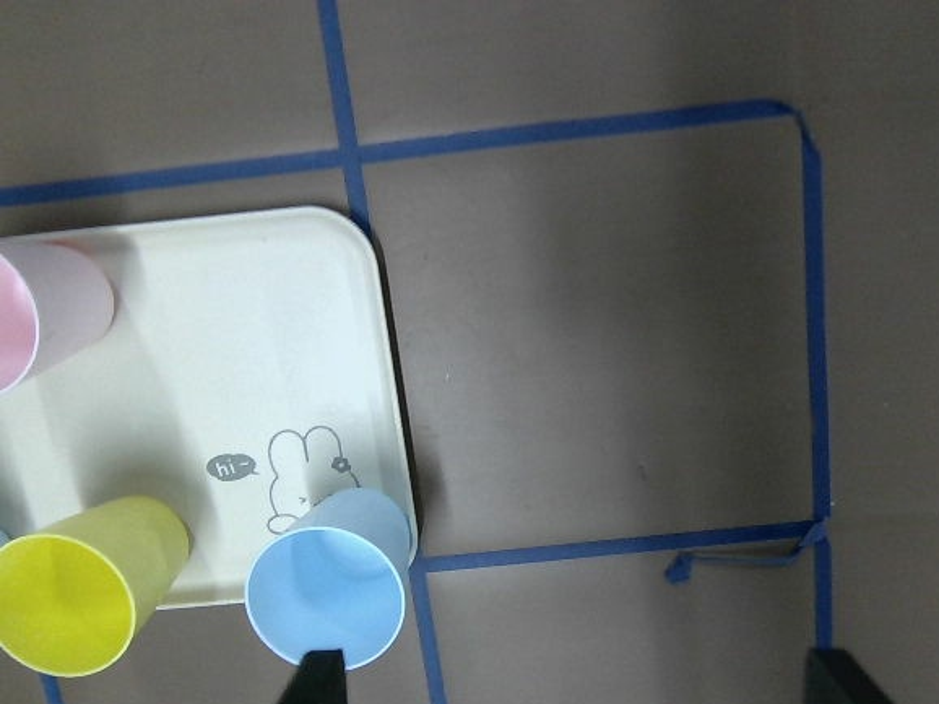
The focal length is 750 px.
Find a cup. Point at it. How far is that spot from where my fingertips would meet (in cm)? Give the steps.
Where the fingertips would meet: at (582, 663), depth ≈ 16.0 cm
Cup: at (85, 581), depth ≈ 40.8 cm
Forward = object depth − fingertip depth = 40.8 − 16.0 = 24.8 cm
Right of the fingertips ≈ -25.0 cm
Down from the fingertips ≈ 4.4 cm
Straight-line distance = √(forward² + right² + down²) = √(24.8² + (-25.0)² + 4.4²) = 35.5 cm
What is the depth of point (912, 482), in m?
0.433
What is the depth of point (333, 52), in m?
0.383
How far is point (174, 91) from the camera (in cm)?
38.7
